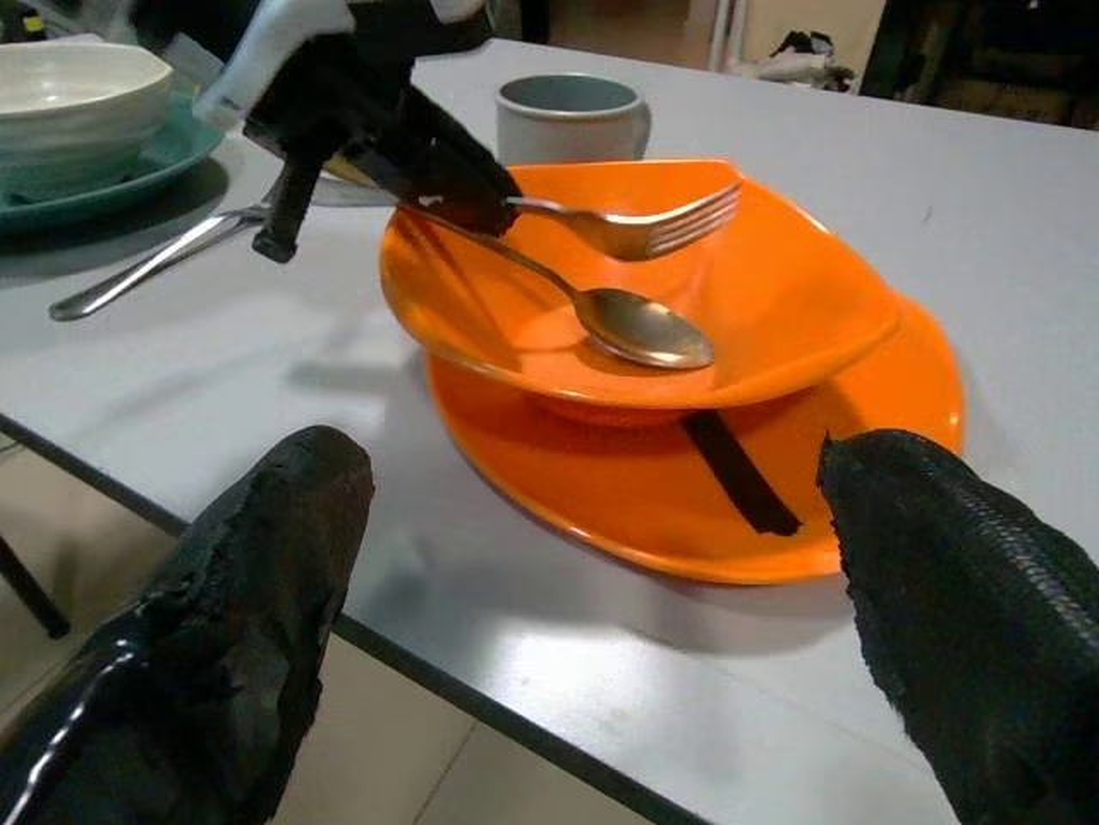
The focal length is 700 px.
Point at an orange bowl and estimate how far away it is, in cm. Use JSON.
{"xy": [792, 299], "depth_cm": 27.5}
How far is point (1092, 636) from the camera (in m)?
0.058
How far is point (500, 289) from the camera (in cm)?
29.5
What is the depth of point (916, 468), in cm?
7.9
